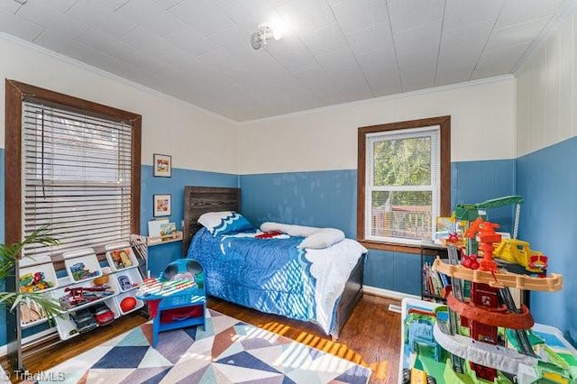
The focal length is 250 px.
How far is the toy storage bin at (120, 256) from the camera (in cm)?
254.1
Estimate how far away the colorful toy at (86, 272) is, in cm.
224.6
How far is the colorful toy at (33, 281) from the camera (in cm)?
197.4
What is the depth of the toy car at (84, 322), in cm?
216.0
